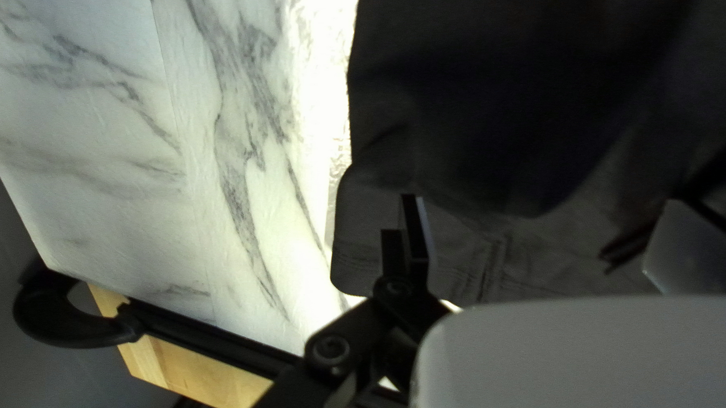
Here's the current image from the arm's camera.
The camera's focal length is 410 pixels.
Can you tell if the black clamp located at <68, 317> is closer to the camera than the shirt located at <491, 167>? No
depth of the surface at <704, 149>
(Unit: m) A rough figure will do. 0.13m from the camera.
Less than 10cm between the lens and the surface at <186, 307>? No
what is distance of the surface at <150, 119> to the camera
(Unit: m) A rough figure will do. About 0.21m from the camera.
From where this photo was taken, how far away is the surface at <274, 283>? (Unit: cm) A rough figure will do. About 26cm from the camera.
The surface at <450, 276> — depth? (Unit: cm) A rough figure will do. The surface at <450, 276> sits about 20cm away.
